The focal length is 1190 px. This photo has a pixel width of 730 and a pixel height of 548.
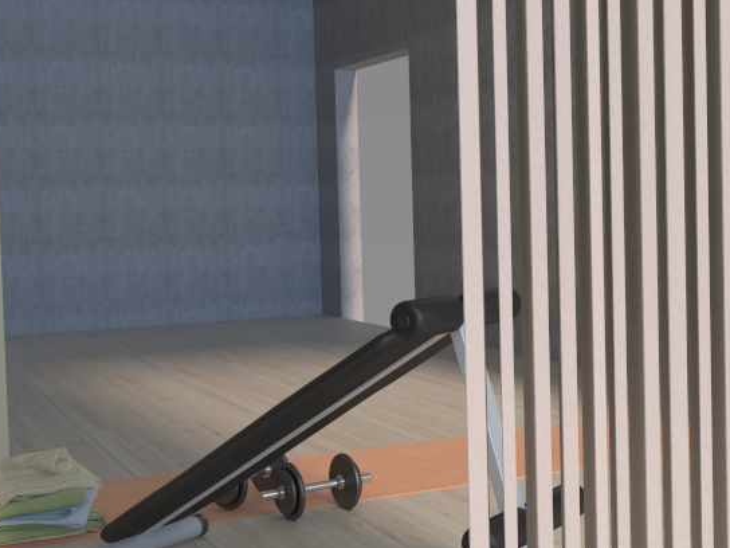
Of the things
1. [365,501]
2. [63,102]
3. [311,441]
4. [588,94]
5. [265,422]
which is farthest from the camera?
[63,102]

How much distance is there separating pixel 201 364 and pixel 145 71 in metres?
3.34

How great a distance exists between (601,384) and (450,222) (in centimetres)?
704

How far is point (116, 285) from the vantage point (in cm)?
967

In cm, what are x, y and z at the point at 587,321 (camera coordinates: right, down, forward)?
(20, 4, 106)

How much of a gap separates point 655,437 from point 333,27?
9.03m

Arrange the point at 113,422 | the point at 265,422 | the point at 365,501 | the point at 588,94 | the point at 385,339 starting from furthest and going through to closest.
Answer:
the point at 113,422
the point at 365,501
the point at 265,422
the point at 385,339
the point at 588,94

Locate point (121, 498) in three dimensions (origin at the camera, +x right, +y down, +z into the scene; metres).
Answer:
(-0.80, 0.74, 3.98)

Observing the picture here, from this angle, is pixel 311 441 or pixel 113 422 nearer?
pixel 311 441

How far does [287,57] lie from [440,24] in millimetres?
2427

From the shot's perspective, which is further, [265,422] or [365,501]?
[365,501]

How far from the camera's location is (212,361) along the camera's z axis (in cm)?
739

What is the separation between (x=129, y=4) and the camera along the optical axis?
9607mm

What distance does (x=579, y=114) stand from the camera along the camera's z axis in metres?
1.06

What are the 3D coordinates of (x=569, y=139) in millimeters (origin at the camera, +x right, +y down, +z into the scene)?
(175, -116, 1009)

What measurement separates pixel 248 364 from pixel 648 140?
6.27m

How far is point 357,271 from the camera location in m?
9.99

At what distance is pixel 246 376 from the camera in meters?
6.70

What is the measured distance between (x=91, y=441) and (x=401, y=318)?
2.87 metres

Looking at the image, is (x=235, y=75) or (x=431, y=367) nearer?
(x=431, y=367)

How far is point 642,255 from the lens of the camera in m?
1.05

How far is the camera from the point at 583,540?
10.8 feet

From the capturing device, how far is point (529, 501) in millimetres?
1058
